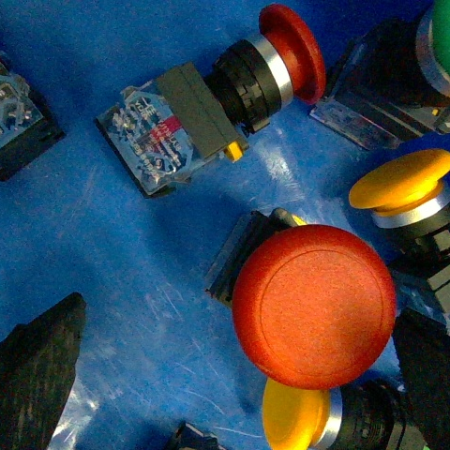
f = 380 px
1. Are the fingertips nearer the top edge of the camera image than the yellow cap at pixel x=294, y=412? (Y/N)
Y
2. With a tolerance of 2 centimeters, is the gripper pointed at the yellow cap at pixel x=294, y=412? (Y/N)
N
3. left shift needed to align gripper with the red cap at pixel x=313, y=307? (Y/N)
N
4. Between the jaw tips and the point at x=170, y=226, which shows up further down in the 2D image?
the jaw tips
